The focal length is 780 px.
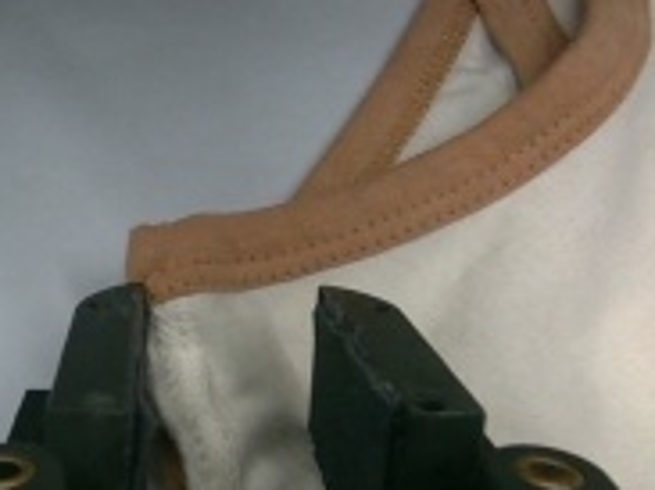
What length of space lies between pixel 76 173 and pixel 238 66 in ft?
0.12

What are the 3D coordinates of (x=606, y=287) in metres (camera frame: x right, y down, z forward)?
(0.039, 0.006, 0.121)

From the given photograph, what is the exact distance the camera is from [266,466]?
95mm

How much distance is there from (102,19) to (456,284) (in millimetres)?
81

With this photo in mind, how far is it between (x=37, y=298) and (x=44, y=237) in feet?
0.04

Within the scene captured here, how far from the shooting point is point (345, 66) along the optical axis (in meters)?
0.14

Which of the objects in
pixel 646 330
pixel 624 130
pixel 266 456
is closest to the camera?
pixel 266 456

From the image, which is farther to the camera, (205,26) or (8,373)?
(205,26)

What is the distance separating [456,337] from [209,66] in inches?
2.65

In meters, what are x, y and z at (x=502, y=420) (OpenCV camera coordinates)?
(0.022, 0.022, 0.104)

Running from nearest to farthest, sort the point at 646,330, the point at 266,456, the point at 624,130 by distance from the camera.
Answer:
the point at 266,456
the point at 646,330
the point at 624,130

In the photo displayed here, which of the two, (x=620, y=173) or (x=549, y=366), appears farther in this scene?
(x=620, y=173)

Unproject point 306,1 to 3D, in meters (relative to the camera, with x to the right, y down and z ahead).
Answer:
(-0.005, -0.047, 0.156)

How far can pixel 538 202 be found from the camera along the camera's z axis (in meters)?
0.13

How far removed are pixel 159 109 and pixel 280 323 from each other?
49 mm

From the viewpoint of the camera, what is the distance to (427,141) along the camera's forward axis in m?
0.14

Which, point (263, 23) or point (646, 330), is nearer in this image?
point (646, 330)

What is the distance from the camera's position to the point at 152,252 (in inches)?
4.09

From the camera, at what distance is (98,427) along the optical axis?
70 millimetres

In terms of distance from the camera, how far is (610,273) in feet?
0.40

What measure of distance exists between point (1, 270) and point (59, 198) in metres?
0.02

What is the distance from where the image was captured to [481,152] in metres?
0.13

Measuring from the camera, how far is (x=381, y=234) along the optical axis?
0.12 meters
